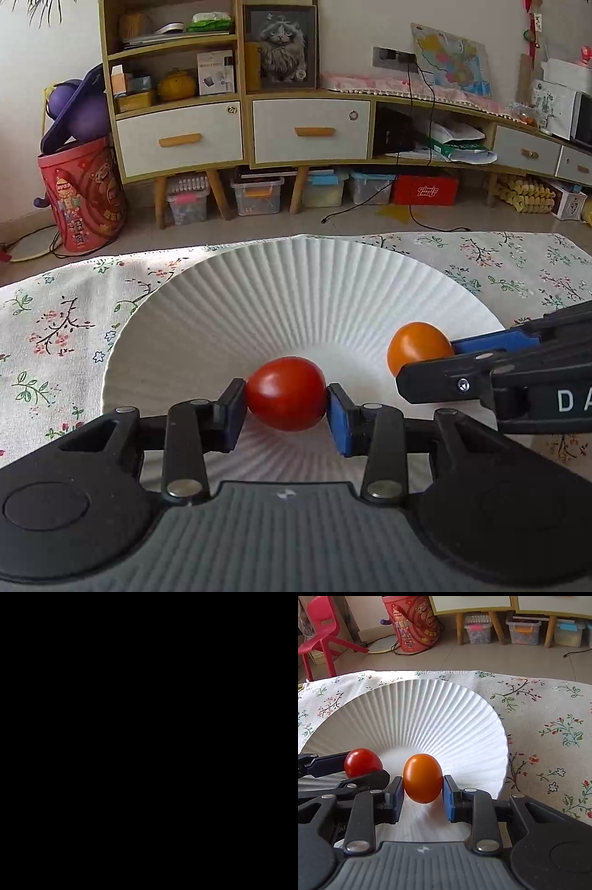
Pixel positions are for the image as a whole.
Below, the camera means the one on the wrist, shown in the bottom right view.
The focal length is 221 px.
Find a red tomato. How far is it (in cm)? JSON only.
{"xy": [362, 760], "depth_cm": 18.3}
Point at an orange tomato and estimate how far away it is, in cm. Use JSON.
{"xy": [423, 776], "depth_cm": 13.5}
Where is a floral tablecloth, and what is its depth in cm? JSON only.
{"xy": [587, 736], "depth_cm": 18.2}
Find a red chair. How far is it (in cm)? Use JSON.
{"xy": [320, 630], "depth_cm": 124.0}
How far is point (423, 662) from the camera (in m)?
1.05
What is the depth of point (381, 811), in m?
0.09
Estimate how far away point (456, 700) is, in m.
0.22
